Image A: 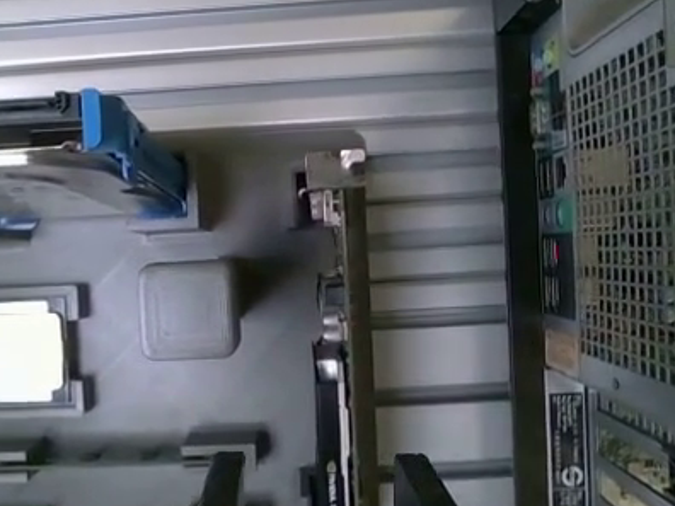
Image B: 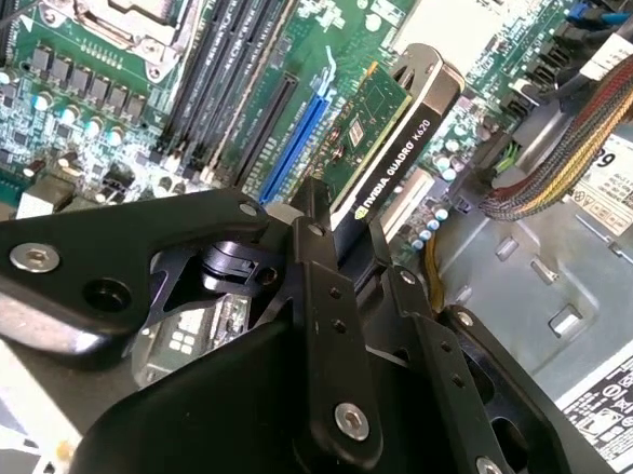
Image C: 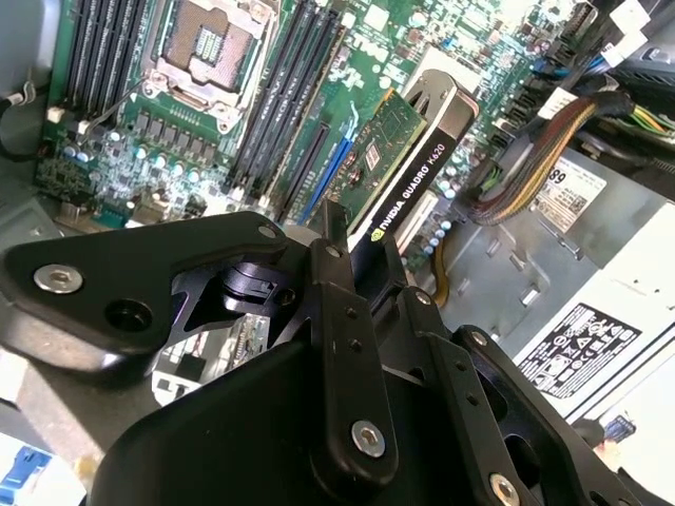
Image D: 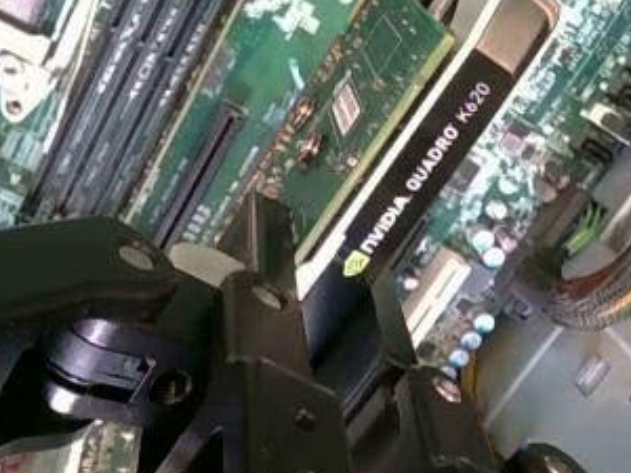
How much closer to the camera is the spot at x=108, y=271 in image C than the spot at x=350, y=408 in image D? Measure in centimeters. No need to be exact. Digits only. 6
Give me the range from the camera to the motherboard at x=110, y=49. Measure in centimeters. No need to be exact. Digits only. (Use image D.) 28
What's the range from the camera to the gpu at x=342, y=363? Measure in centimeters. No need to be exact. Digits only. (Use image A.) 27
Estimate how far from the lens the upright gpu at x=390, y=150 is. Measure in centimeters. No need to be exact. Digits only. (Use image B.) 12
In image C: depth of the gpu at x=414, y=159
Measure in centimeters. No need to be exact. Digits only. 12
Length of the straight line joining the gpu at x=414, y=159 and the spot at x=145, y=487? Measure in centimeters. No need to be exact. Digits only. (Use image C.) 10
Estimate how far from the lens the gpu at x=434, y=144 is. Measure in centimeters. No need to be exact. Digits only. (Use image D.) 13
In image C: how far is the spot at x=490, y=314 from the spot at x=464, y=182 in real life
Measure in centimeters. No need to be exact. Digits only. 11
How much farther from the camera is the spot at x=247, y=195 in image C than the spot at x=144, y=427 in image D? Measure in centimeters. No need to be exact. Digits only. 22
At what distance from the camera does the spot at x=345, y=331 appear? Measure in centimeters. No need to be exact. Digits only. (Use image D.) 14
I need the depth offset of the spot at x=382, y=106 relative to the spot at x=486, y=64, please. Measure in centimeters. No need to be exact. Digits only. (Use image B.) -11
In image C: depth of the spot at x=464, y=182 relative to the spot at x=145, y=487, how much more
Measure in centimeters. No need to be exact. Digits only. 28
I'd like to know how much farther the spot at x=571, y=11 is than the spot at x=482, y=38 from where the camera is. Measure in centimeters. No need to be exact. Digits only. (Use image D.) 18
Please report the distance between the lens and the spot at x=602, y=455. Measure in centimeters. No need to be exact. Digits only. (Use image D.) 27
